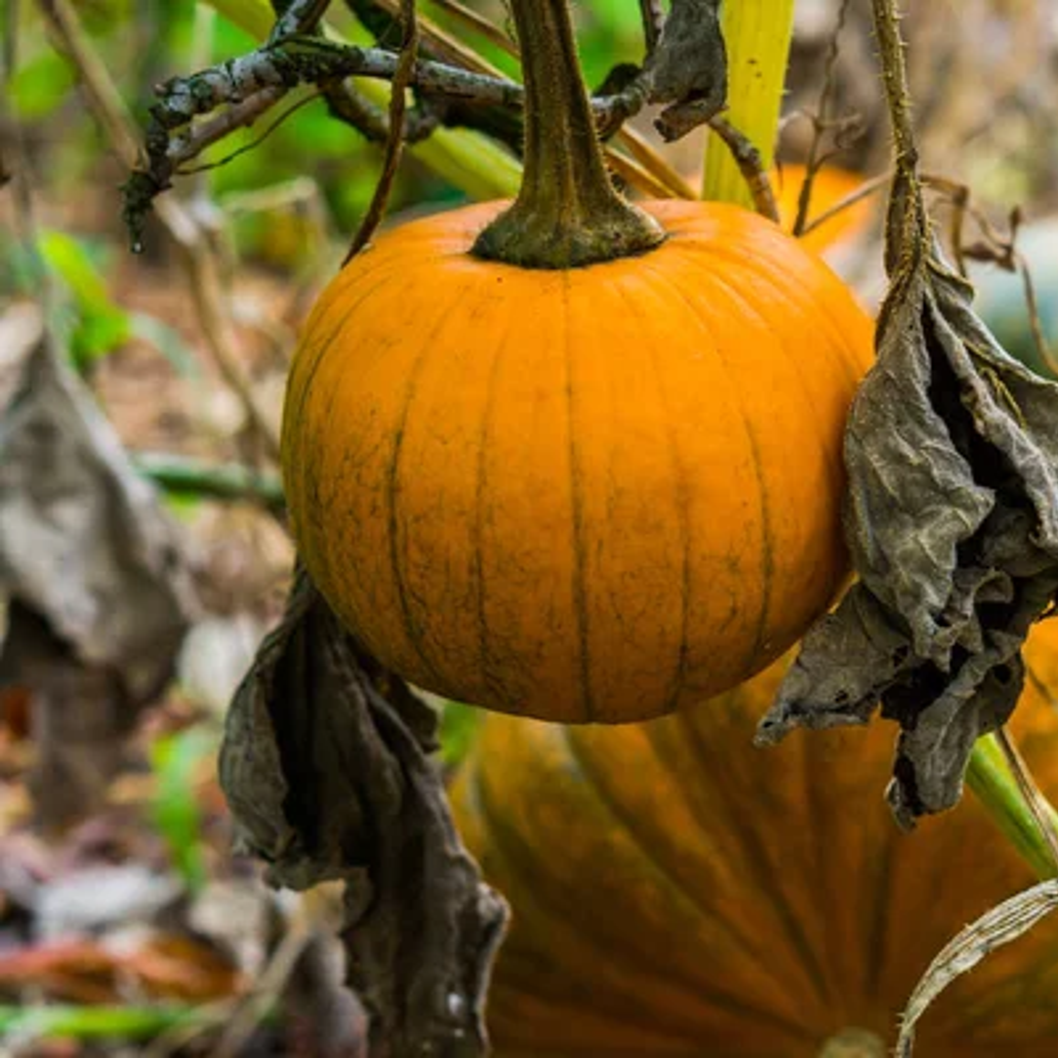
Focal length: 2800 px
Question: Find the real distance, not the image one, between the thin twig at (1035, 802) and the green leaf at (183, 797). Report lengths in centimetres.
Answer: 48.4 centimetres

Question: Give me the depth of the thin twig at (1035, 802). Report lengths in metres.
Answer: 0.694 metres

